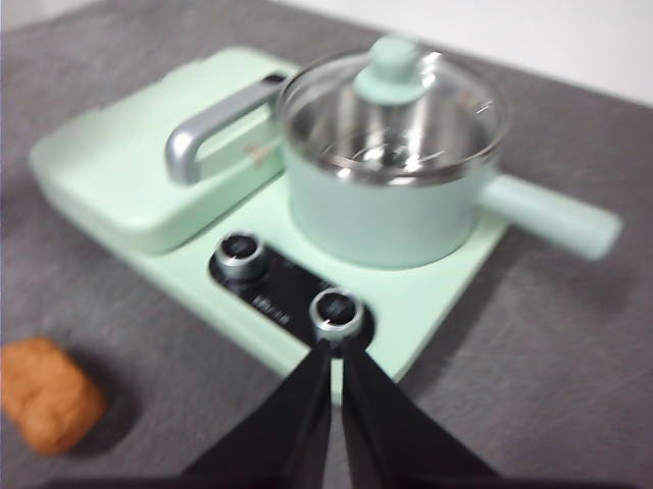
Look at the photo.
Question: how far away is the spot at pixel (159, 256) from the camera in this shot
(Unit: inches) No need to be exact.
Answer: About 13 in.

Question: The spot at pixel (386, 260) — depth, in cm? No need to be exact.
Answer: About 33 cm.

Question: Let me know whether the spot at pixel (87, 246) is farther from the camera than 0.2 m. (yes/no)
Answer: Yes.

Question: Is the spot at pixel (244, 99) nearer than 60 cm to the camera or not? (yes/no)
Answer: Yes.

